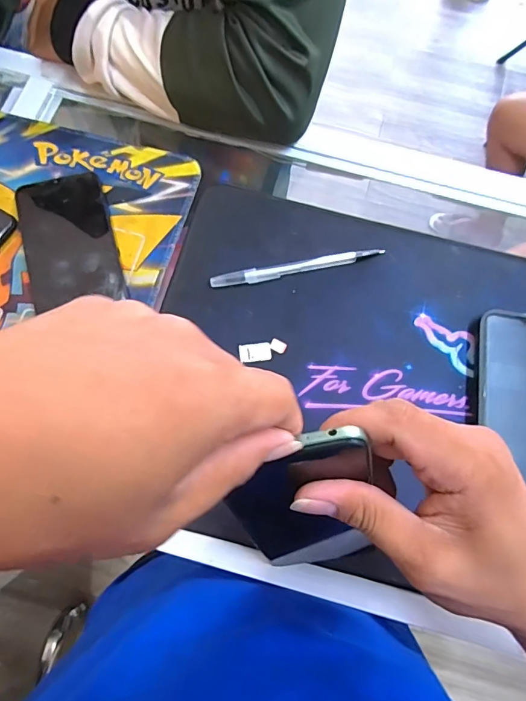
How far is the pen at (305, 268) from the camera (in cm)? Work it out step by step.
Edge pixels: (209, 284), (384, 253)
Physical size across the line of sight ≈ 15.5 cm
Size in the image = √((384 − 209)² + (284 − 253)²) = 178 px
Focal length ≈ 440 px
Depth = focal length × physical size ÷ size in the image = 440 × 15.5 ÷ 178 = 38.3 cm
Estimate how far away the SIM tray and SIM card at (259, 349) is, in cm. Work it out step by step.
Edge pixels: (239, 356), (287, 346)
Physical size across the line of sight ≈ 4.0 cm
Size in the image = √((287 − 239)² + (356 − 346)²) = 49 px
Depth = focal length × physical size ÷ size in the image = 440 × 4.0 ÷ 49 = 35.9 cm
